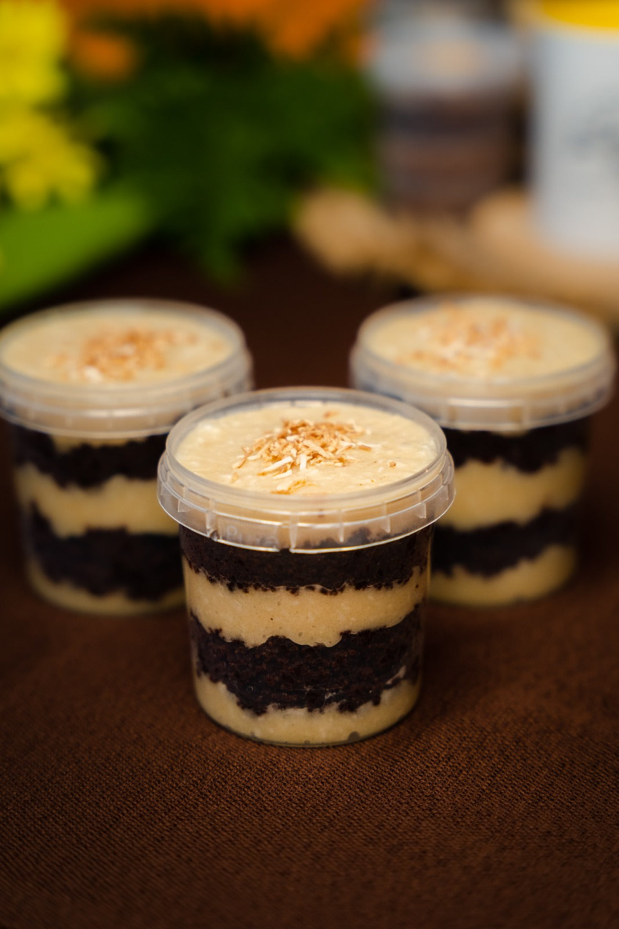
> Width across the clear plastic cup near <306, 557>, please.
about 6.8 cm
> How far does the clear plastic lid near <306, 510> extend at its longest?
about 8.0 cm
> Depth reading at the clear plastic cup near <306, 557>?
about 44.0 cm
